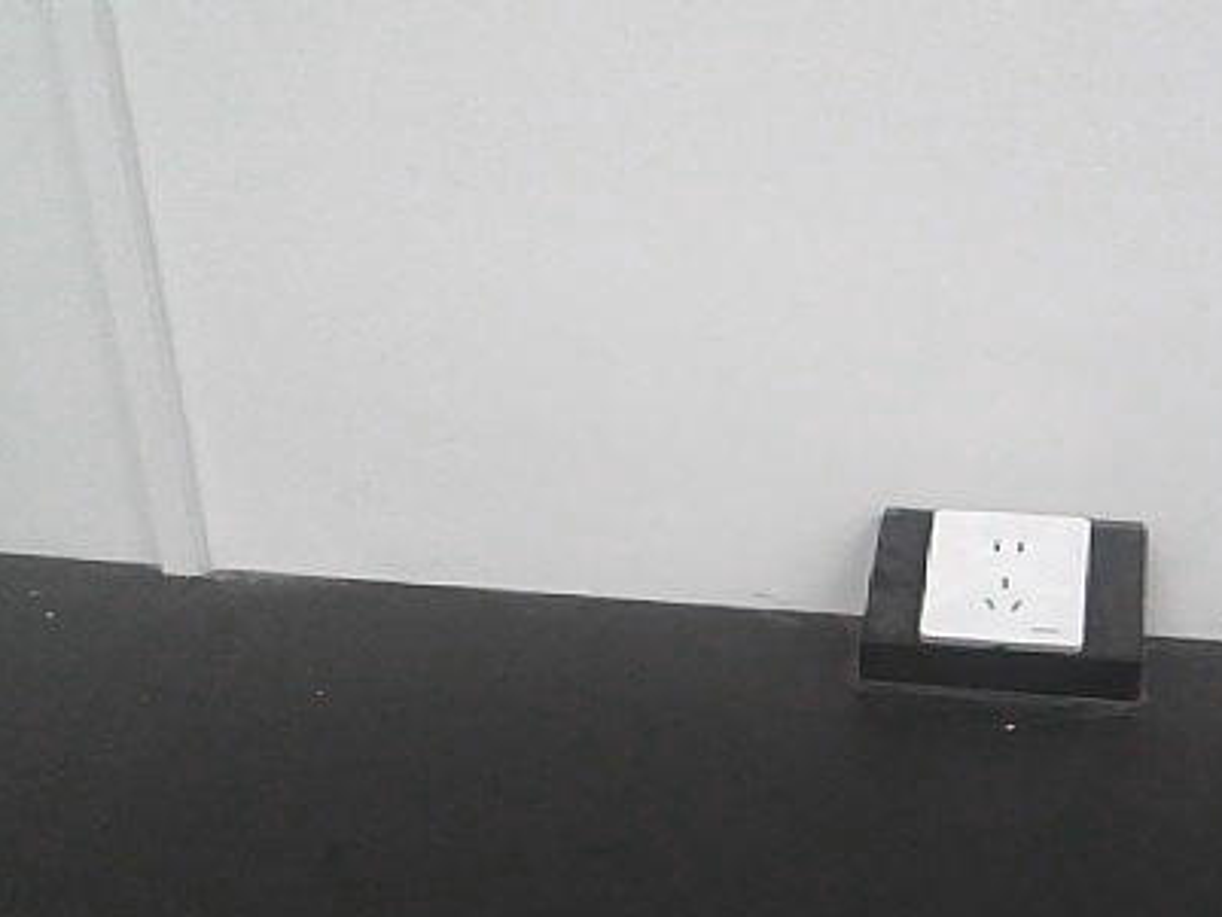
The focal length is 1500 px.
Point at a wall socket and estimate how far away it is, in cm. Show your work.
Pixel: (1007, 580)
Opposite edges: (927, 574), (1085, 585)
Apparent span = √((1085 - 927)² + (585 - 574)²) = 158 px
True span ≈ 8.4 cm
Distance from the camera = focal length × true span / apparent span = 1500 × 8.4 / 158 = 79.7 cm
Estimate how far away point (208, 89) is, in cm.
81.4
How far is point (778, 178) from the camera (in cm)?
78.4
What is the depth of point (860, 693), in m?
0.79
